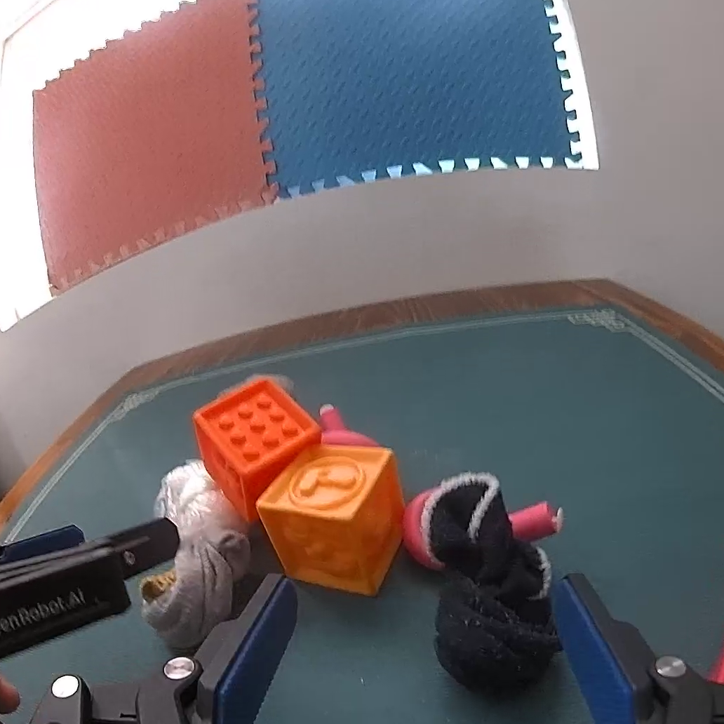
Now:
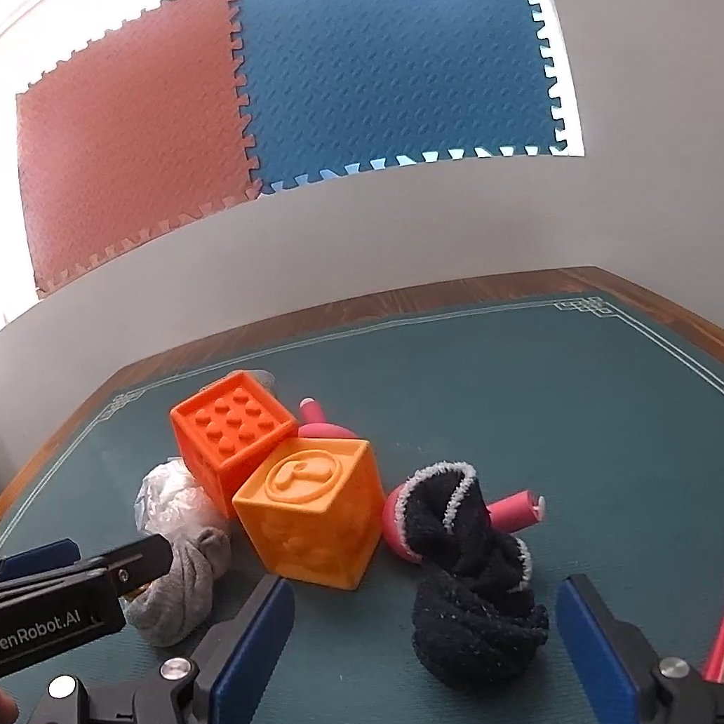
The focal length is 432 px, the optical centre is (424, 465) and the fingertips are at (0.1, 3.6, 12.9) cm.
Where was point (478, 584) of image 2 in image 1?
[501, 591]
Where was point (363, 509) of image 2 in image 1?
[385, 517]
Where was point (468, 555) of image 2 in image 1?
[490, 563]
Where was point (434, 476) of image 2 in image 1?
[459, 488]
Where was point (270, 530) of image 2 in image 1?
[292, 534]
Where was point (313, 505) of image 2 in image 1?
[337, 512]
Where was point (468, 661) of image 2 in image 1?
[490, 665]
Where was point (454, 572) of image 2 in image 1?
[477, 580]
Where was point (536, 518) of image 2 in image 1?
[554, 528]
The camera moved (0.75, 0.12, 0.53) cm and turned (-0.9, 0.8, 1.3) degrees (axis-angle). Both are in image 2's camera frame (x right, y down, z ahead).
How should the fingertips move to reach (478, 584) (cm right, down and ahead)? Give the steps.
Match in image 1: (501, 591)
Lens distortion: too large to triangulate
Depth ~ 14.6 cm
Right of the camera = (x - centre x) * depth / focal length = (478 - 424) * 14.6 / 432 = 1.8 cm
Down from the camera = (y - centre y) * depth / focal length = (584 - 465) * 14.6 / 432 = 4.0 cm
From the fingertips = (right, down, depth) - fingertips = (1.8, 4.0, 14.6) - (0.1, 3.6, 12.9) = (1.7, 0.4, 1.7) cm
If I closed now, would that point be between the fingertips? maybe
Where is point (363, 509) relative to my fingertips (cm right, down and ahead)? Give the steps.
Match in image 1: (385, 517)
Lens distortion: small
Without the rotation = (385, 517) rotated by (0.9, -0.8, -1.3) degrees = (380, 511)
Disparity in x = 380 - 363 = 17 px
Pixels from centre = 380 - 424 = -44 px
Depth = (focal length * move right - pixels from centre * move ahead) / disparity = (432 * 0.75 - (-44) * 0.53) / 17 = (324 - (-23.32)) / 17 = 347.32 / 17 = 20.4 cm
Right of the camera = (x - centre x) * depth / focal length = (363 - 424) * 20.4 / 432 = -2.9 cm
Down from the camera = (y - centre y) * depth / focal length = (509 - 465) * 20.4 / 432 = 2.1 cm
From the fingertips = (right, down, depth) - fingertips = (-2.9, 2.1, 20.4) - (0.1, 3.6, 12.9) = (-3.0, -1.5, 7.5) cm
If I closed now, would that point be between the fingertips? no
